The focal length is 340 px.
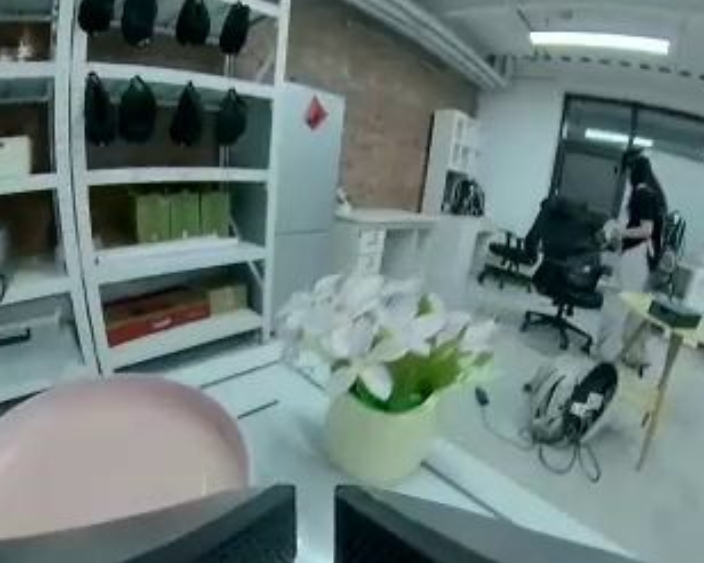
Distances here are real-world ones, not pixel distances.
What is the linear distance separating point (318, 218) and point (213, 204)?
0.685 meters

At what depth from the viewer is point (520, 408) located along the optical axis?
70.78 inches

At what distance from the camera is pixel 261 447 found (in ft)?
1.083

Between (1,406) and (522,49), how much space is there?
5823 millimetres

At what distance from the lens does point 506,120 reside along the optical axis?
4632 millimetres

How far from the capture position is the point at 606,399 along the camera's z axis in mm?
1479

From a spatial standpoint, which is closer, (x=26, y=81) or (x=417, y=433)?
(x=417, y=433)

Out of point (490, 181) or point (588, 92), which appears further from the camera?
point (490, 181)

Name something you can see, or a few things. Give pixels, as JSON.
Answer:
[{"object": "plate", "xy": [97, 442]}]

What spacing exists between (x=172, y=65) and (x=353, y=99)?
1673 millimetres

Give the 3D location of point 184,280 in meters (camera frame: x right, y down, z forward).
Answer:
(-1.126, -0.023, 2.169)

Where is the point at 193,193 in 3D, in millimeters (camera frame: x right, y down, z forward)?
(-864, -501, 1779)

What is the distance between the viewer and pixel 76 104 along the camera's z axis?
40.84 inches

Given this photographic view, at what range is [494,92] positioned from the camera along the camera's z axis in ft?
15.220

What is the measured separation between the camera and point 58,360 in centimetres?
126.4

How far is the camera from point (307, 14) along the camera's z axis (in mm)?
2426

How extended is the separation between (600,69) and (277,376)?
536.9 cm

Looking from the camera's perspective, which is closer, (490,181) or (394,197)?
(394,197)
